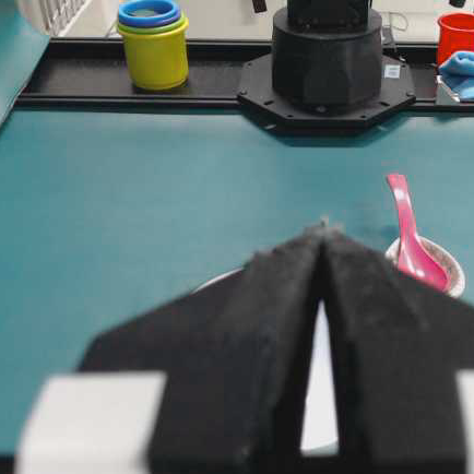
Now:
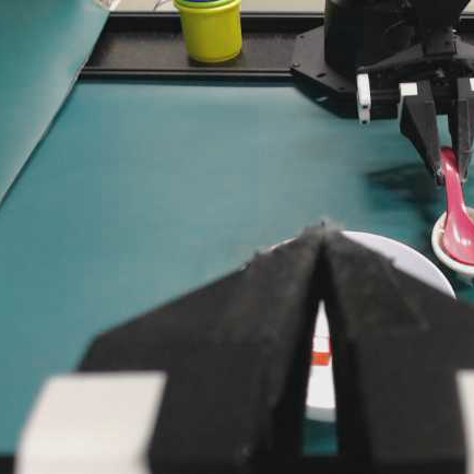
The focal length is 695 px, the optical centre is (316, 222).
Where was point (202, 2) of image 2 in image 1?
[146, 28]
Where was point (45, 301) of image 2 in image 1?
out of view
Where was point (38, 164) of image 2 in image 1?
out of view
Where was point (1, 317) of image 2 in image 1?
out of view
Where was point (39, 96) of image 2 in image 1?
out of view
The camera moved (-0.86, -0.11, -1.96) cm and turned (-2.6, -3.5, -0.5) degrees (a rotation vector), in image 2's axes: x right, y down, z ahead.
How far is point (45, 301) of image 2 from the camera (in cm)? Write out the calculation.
In image 1: out of view, so can't triangulate
Estimated depth: about 50.8 cm
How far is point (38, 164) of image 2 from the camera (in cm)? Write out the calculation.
In image 1: out of view, so can't triangulate
Estimated depth: about 63.8 cm
